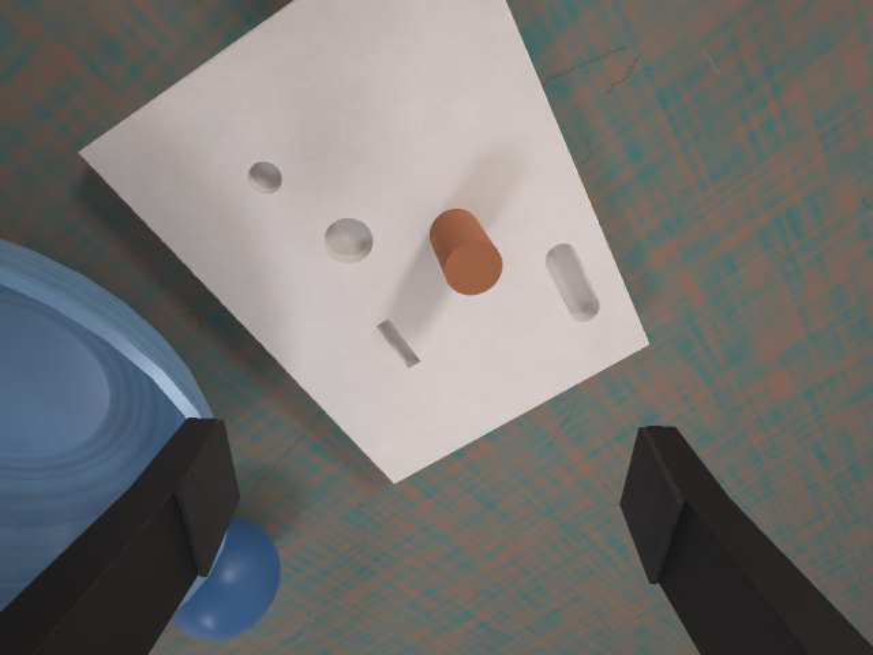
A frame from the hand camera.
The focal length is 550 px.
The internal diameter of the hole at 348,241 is 1.3 centimetres.
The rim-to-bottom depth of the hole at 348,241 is 0.6 centimetres.
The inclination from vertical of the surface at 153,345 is 16°.
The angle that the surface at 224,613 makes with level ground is 22°.
